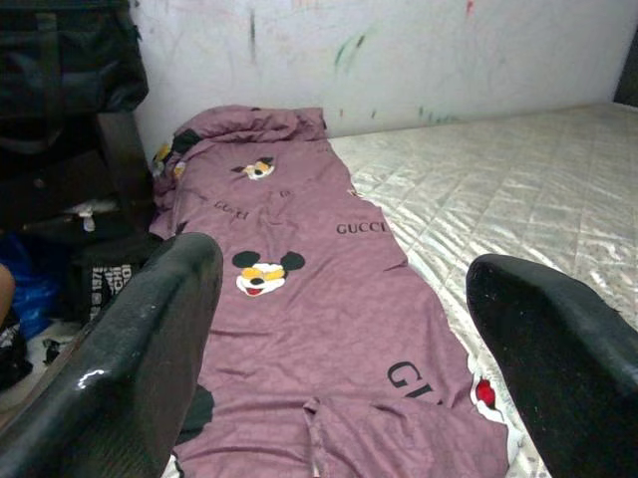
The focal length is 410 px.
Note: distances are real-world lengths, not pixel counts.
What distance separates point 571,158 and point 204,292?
1.357 metres

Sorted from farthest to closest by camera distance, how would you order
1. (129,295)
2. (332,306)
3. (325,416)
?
(332,306), (325,416), (129,295)

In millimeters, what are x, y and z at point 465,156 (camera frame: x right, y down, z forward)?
(438, -246, 1227)

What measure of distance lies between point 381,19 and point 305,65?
288 mm

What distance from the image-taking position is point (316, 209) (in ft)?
3.033

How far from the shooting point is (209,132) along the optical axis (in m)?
1.259

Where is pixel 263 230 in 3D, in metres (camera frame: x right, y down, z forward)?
(-0.124, -0.015, 0.869)

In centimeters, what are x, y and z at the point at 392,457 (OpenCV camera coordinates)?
(6.9, 21.5, 39.2)

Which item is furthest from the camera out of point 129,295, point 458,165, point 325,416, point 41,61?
point 458,165

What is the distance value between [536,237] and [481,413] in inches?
19.16

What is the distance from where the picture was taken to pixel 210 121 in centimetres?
125.8

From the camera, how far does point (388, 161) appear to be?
122.3 centimetres

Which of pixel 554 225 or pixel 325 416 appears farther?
pixel 554 225

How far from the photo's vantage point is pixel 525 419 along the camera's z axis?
0.079 metres

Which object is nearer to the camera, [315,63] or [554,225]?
[554,225]

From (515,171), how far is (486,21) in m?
0.639

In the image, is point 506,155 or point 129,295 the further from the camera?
point 506,155

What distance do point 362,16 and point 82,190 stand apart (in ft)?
3.216

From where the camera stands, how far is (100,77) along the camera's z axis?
0.851m

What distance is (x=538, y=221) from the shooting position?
0.883 m

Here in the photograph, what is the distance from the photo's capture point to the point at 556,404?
6.9cm

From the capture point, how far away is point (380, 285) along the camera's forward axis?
2.300 feet

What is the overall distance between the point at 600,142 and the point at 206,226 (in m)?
1.249
